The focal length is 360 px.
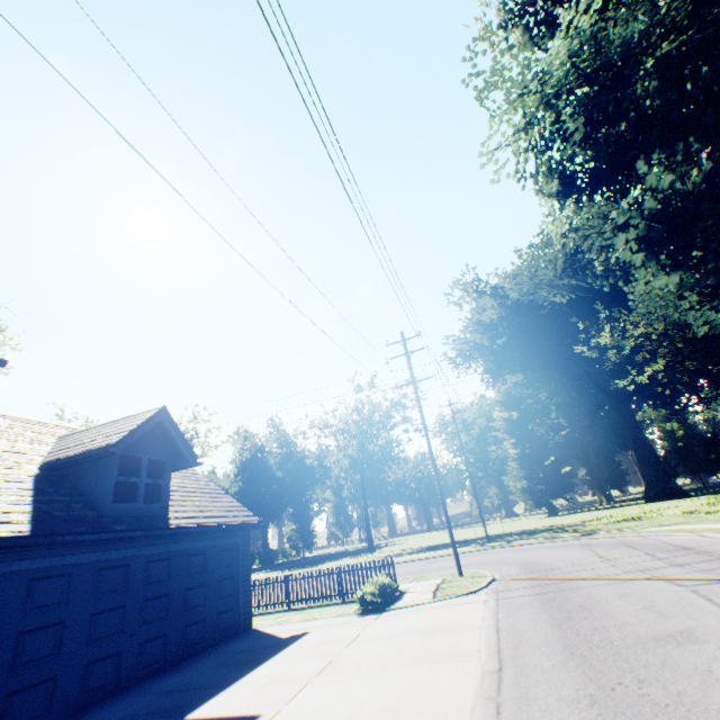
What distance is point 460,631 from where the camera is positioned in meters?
8.17

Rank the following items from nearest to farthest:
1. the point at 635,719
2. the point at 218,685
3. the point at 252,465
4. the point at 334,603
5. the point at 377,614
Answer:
the point at 635,719
the point at 218,685
the point at 377,614
the point at 334,603
the point at 252,465

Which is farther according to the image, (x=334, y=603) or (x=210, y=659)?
(x=334, y=603)

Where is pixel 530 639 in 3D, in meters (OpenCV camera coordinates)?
(3.33, 5.46, 7.03)

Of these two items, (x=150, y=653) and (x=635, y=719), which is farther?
(x=150, y=653)

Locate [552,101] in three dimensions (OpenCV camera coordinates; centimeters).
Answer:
(1088, -1456, 2030)

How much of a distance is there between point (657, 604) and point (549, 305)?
42.6 m

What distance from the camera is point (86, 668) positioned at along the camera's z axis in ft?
25.7

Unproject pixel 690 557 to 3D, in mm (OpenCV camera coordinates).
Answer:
(10612, 6346, 11570)

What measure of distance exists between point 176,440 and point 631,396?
52.1 meters

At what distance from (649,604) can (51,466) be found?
1488 cm

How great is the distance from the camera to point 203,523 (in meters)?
11.8

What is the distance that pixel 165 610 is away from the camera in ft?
32.8

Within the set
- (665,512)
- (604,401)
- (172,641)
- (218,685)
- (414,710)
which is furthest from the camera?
(604,401)

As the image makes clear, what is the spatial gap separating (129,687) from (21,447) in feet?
23.2

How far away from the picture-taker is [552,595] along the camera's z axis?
988 cm

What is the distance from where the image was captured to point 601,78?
2211 cm

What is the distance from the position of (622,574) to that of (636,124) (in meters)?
20.6

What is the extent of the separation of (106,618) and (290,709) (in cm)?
550

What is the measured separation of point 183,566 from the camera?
35.9 feet

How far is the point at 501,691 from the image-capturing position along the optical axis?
17.2 ft

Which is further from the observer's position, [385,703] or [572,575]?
[572,575]

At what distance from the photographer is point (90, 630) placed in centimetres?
812
